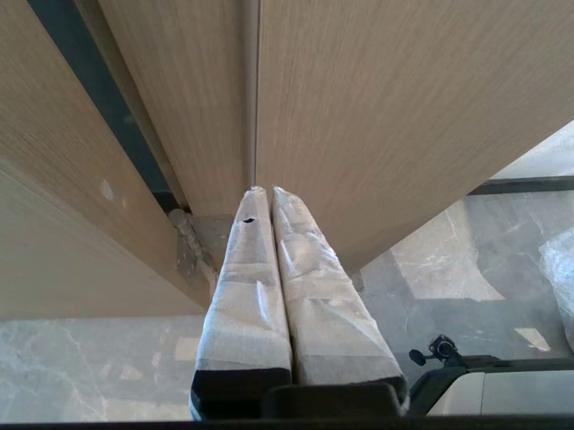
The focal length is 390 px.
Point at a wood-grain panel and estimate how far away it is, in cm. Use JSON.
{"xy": [378, 107], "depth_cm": 20.4}
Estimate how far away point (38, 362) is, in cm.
67.7
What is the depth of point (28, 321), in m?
0.70
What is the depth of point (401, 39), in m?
0.16
